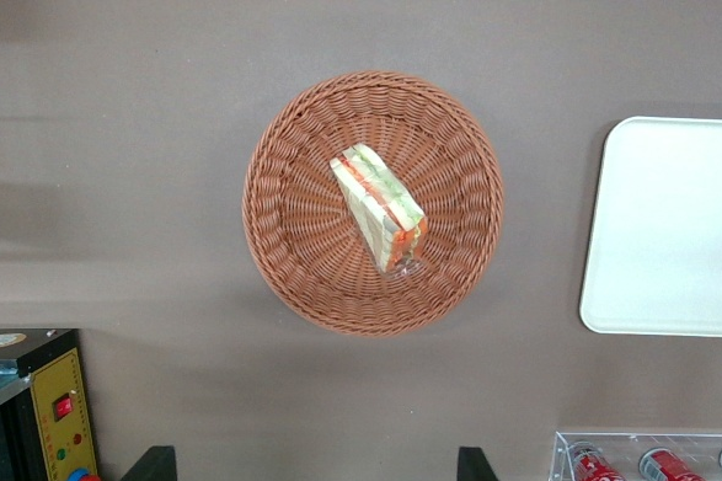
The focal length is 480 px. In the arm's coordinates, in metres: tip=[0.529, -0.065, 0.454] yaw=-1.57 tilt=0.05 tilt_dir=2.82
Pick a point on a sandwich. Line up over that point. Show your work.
Sandwich: at (378, 207)
Going straight down, the gripper lands at: (350, 267)
Gap right in the image ≈ 0.031 m
Gap up in the image ≈ 0.075 m
Image right, in the arm's axes = (cos(yaw), sin(yaw)) = (cos(-1.57), sin(-1.57)) = (0.001, -1.000)
Image up, in the arm's axes = (-sin(yaw), cos(yaw)) = (1.000, 0.001)
Move = gap right * image right + gap up * image up = 0.031 * (0.001, -1.000) + 0.075 * (1.000, 0.001) = (0.075, -0.031) m
Goal = tip + move = (0.529, -0.065) + (0.075, -0.031) = (0.604, -0.096) m
Distance to move = sqrt(0.075^2 + (-0.031)^2) = 0.081 m
Lined up to begin with (within 0.02 m)? 0.081 >= 0.02, so no
